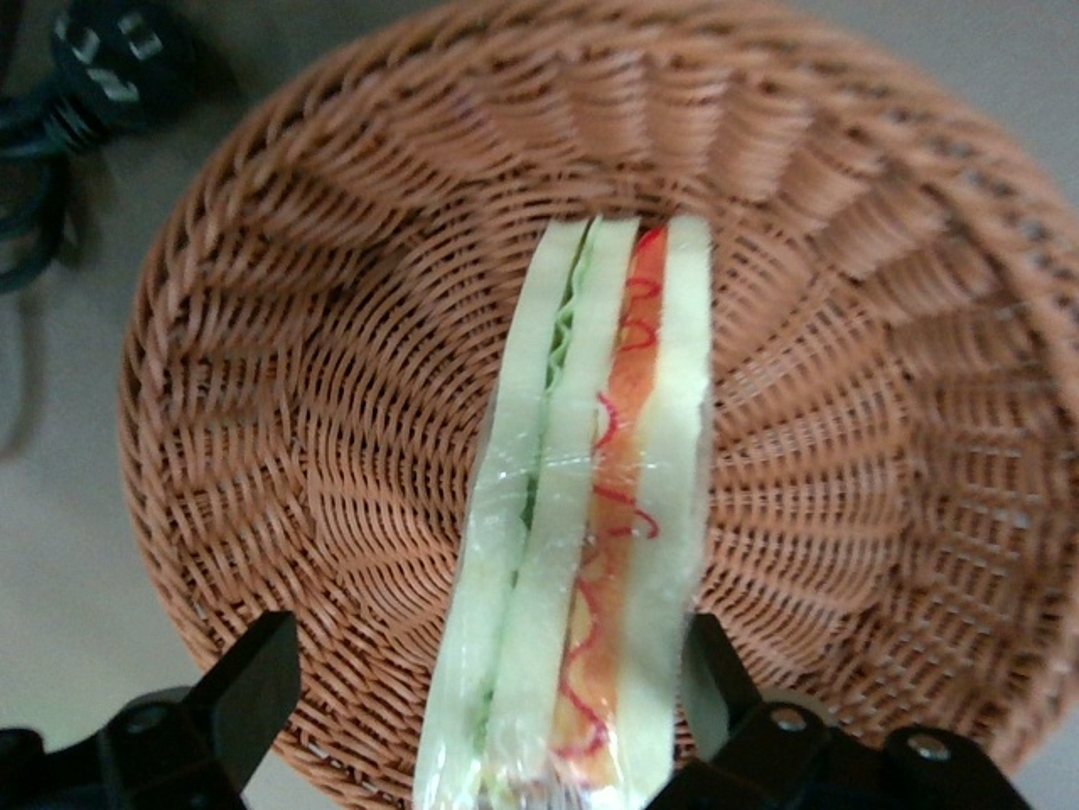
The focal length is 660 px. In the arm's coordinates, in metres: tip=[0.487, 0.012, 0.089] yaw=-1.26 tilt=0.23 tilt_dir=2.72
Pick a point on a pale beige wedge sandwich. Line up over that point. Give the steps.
Pale beige wedge sandwich: at (592, 508)
Spot straight below the gripper: (495, 623)
Gap right in the image: about 0.024 m
Gap up in the image: about 0.034 m
Image right, in the arm's axes = (cos(yaw), sin(yaw)) = (cos(-1.26), sin(-1.26)) = (0.306, -0.952)
Image up, in the arm's axes = (-sin(yaw), cos(yaw)) = (0.952, 0.306)
Move = gap right * image right + gap up * image up = 0.024 * (0.306, -0.952) + 0.034 * (0.952, 0.306) = (0.040, -0.012) m
Target = tip + move = (0.487, 0.012) + (0.040, -0.012) = (0.527, 0.000) m
Distance to move = sqrt(0.040^2 + (-0.012)^2) = 0.042 m
Lined up to begin with (within 0.02 m)? 0.042 >= 0.02, so no
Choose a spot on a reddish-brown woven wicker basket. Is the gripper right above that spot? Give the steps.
Reddish-brown woven wicker basket: at (336, 424)
Spot straight below the gripper: (495, 623)
Gap right in the image: about -0.075 m
Gap up in the image: about 0.022 m
Image right, in the arm's axes = (cos(yaw), sin(yaw)) = (cos(-1.26), sin(-1.26)) = (0.306, -0.952)
Image up, in the arm's axes = (-sin(yaw), cos(yaw)) = (0.952, 0.306)
Move = gap right * image right + gap up * image up = -0.075 * (0.306, -0.952) + 0.022 * (0.952, 0.306) = (-0.002, 0.078) m
Target = tip + move = (0.487, 0.012) + (-0.002, 0.078) = (0.485, 0.090) m
Distance to move = sqrt((-0.002)^2 + 0.078^2) = 0.078 m
Lined up (within 0.02 m)? 0.078 >= 0.02, so no
